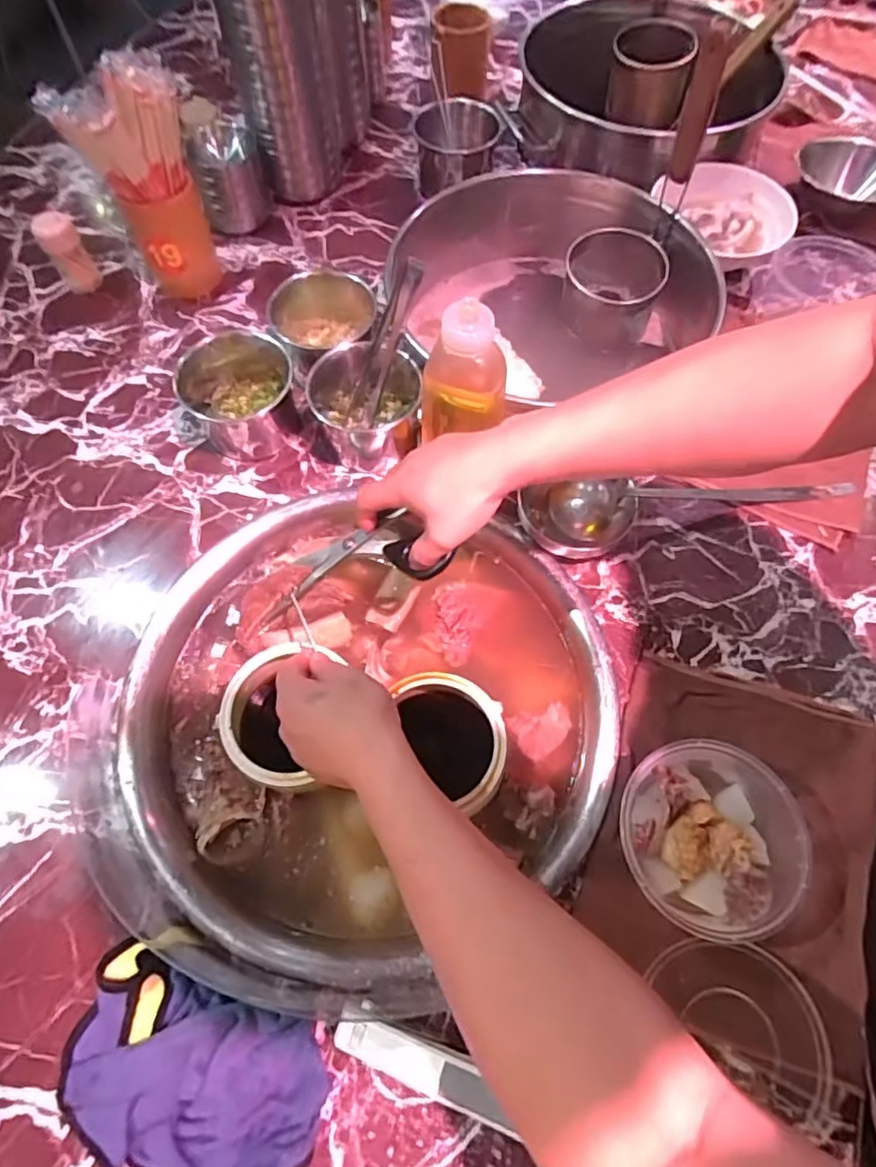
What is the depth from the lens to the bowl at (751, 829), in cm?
47.1
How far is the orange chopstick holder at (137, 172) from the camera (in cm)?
68.1
